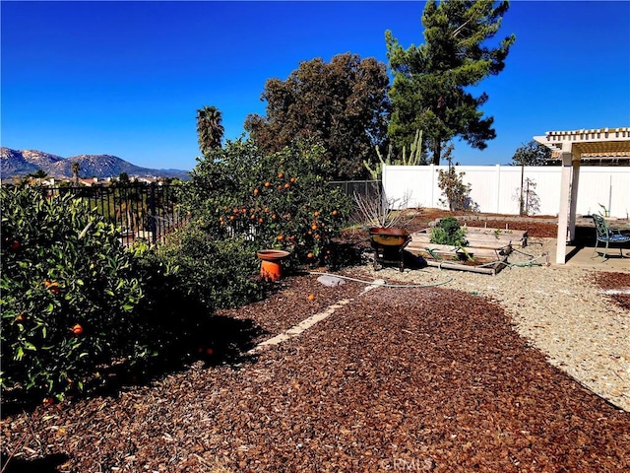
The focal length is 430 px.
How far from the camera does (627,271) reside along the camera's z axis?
26.1 ft

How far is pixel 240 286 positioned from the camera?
18.7 ft

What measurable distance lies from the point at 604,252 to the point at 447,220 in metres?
3.43

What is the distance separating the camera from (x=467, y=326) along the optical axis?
4922 millimetres

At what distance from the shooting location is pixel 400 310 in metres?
5.46

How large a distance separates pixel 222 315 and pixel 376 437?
112 inches

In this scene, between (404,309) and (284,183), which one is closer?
(404,309)

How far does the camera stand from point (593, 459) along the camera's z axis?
259 centimetres

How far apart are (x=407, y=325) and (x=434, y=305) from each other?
99 cm

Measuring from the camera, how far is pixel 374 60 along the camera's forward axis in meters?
26.0

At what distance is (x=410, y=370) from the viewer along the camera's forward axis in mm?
3754

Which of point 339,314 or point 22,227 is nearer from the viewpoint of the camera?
point 22,227

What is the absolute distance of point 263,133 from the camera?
27031 millimetres

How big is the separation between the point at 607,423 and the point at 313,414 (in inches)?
80.5

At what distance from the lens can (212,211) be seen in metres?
7.42

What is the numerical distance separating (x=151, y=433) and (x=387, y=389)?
68.3 inches

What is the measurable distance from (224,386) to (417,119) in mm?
21361

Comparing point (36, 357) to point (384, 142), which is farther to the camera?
point (384, 142)

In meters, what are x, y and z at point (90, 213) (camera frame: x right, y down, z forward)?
(-1.75, -0.18, 3.37)

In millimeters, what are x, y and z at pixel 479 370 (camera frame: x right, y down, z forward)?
(1435, 1161, 3773)

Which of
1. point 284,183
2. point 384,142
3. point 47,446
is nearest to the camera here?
point 47,446

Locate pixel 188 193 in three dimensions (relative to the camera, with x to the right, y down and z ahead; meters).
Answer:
(-2.27, -0.77, 7.77)

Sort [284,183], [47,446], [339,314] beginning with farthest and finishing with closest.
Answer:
1. [284,183]
2. [339,314]
3. [47,446]
